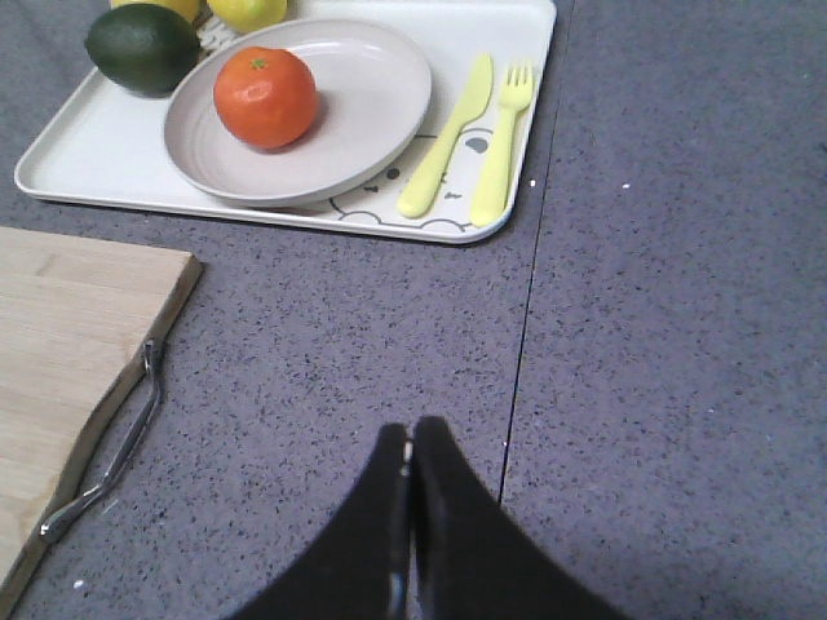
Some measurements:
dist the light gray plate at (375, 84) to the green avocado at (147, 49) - 0.176 metres
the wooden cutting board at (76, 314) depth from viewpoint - 0.390 metres
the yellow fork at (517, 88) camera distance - 0.470 metres
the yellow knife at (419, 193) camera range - 0.422 metres
